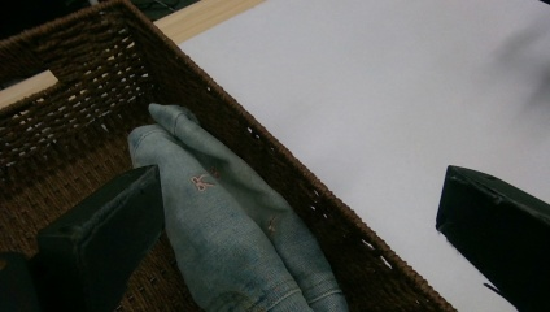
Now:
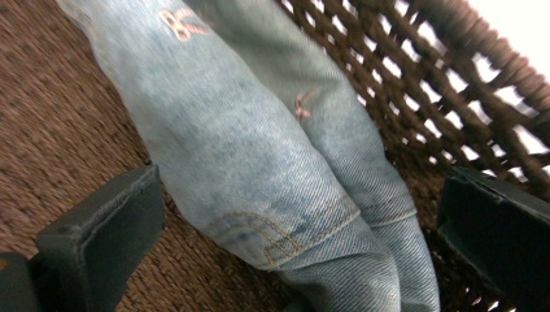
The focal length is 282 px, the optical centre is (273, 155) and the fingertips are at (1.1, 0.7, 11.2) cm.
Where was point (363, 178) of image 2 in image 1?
[303, 269]
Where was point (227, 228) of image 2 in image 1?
[221, 304]
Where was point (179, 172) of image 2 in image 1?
[194, 267]
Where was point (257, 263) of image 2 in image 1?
out of view
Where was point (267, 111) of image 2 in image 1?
[246, 229]
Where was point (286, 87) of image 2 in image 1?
[260, 214]
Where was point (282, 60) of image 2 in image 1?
[258, 198]
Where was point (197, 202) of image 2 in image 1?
[204, 287]
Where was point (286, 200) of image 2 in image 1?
[253, 281]
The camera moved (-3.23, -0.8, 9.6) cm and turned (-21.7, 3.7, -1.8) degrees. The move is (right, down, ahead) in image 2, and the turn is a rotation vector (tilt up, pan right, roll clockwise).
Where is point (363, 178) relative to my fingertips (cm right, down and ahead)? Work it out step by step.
In image 1: (303, 269)
Lens distortion: small
Corrected for the turn = (303, 269) rotated by (21.7, -3.7, 1.8) degrees = (281, 157)
Disparity in x = 281 - 363 = -82 px
Pixels from centre = 281 - 273 = 8 px
Depth = (focal length * move right - pixels from centre * move ahead) / disparity = (282 * (-3.23) - 8 * 9.6) / (-82) = (-910.86 - 76.8) / (-82) = -987.66 / (-82) = 12.0 cm
Right of the camera = (x - centre x) * depth / focal length = (363 - 273) * 12.0 / 282 = 3.8 cm
Down from the camera = (y - centre y) * depth / focal length = (178 - 155) * 12.0 / 282 = 1.0 cm
Offset = (right, down, depth) - fingertips = (3.8, 1.0, 12.0) - (1.1, 0.7, 11.2) = (2.7, 0.3, 0.8) cm
Between the fingers? maybe
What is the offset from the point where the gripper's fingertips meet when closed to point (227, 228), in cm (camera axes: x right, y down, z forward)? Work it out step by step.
In image 1: (221, 304)
Lens distortion: small
Corrected for the turn = (221, 304) rotated by (21.7, -3.7, 1.8) degrees = (206, 185)
Disparity in y = 185 - 228 = -43 px
Pixels from centre = 185 - 155 = 30 px
Depth = (focal length * move down - pixels from centre * move ahead) / disparity = (282 * (-0.8) - 30 * 9.6) / (-43) = (-225.6 - 288) / (-43) = -513.6 / (-43) = 11.9 cm
Right of the camera = (x - centre x) * depth / focal length = (227 - 273) * 11.9 / 282 = -1.9 cm
Down from the camera = (y - centre y) * depth / focal length = (228 - 155) * 11.9 / 282 = 3.1 cm
Offset = (right, down, depth) - fingertips = (-1.9, 3.1, 11.9) - (1.1, 0.7, 11.2) = (-3.0, 2.4, 0.7) cm
Between the fingers? no
